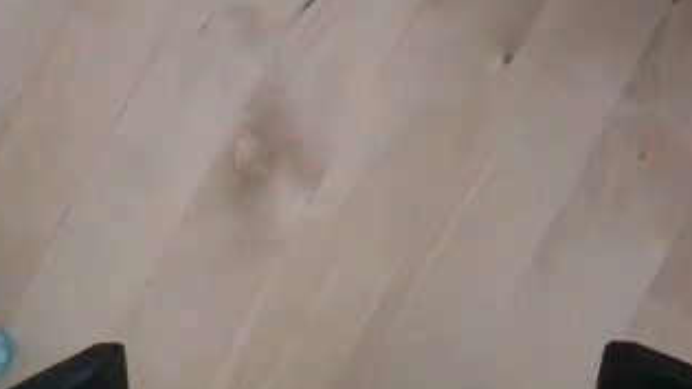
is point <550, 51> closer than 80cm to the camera Yep.
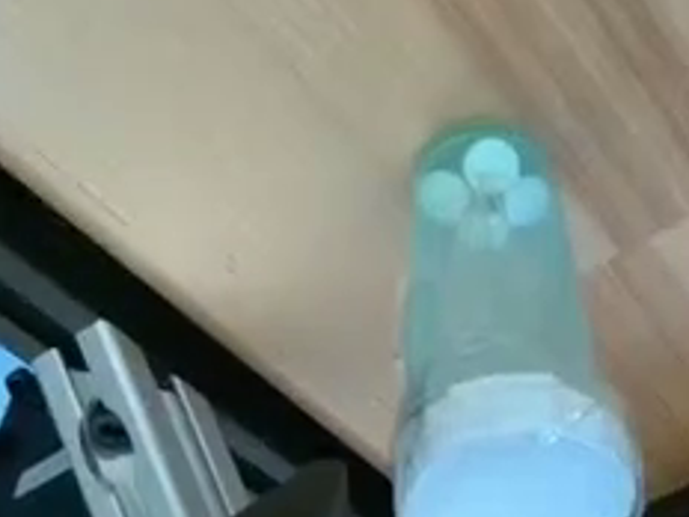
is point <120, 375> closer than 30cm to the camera Yep.
